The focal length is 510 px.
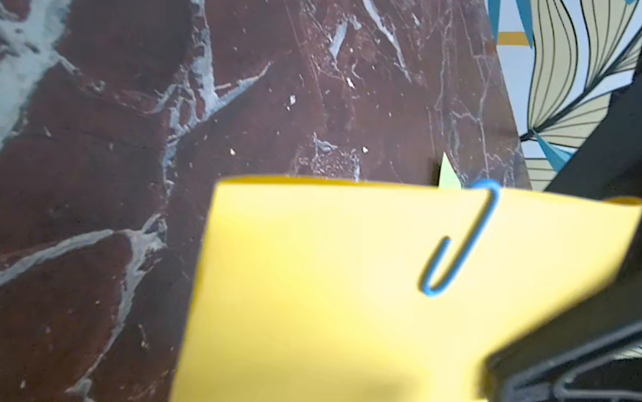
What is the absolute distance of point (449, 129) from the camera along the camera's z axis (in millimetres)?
456

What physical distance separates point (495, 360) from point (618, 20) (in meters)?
0.603

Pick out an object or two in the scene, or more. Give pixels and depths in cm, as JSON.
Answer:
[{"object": "blue paperclip", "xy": [461, 242], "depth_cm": 9.0}]

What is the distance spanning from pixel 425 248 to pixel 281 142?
17.7cm

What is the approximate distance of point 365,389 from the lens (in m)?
0.097

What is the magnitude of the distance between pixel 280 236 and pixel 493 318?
53 mm

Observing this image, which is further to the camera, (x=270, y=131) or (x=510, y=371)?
(x=270, y=131)

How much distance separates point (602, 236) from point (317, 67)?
0.210m

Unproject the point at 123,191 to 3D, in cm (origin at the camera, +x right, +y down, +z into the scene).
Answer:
(-7.1, -0.3, 17.8)

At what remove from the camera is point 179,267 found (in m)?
0.195

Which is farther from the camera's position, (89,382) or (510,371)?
(89,382)

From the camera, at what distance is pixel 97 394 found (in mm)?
162

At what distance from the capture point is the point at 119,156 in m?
0.178

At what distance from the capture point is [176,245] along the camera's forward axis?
19.5 cm

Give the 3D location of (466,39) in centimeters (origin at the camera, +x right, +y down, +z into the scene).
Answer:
(14.7, -15.5, 52.7)

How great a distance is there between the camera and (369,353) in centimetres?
9.3

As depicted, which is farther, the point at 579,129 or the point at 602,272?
the point at 579,129

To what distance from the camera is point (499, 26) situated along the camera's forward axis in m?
0.646
